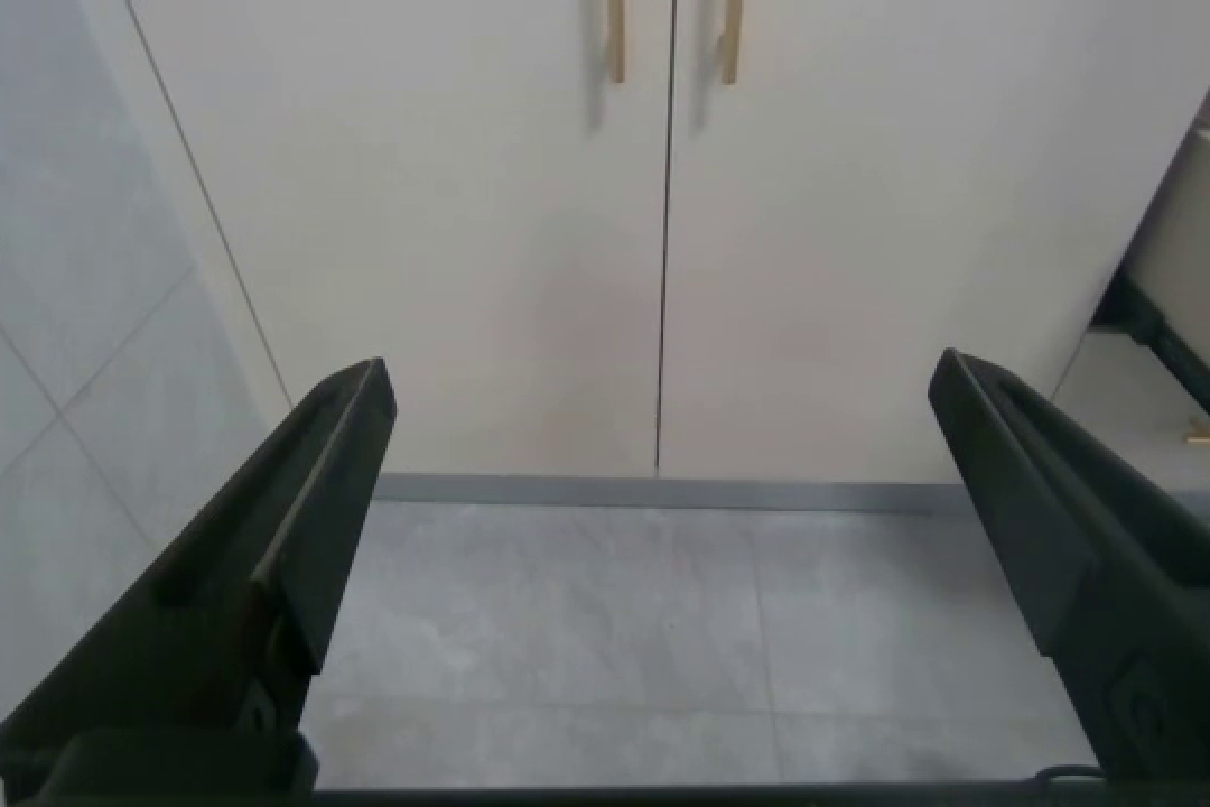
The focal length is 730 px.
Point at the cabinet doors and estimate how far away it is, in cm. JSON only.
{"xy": [572, 247], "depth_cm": 65.1}
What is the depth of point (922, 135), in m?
0.57
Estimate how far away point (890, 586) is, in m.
0.88
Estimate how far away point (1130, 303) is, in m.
0.66
